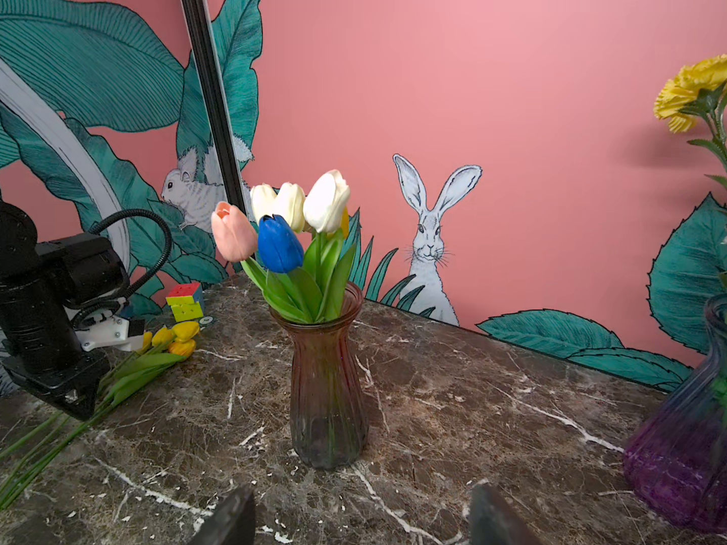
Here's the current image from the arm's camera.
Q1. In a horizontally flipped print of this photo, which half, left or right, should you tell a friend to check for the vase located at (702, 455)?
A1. Left.

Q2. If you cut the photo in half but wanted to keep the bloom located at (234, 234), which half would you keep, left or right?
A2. Left.

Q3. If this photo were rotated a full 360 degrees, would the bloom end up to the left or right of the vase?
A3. Left.

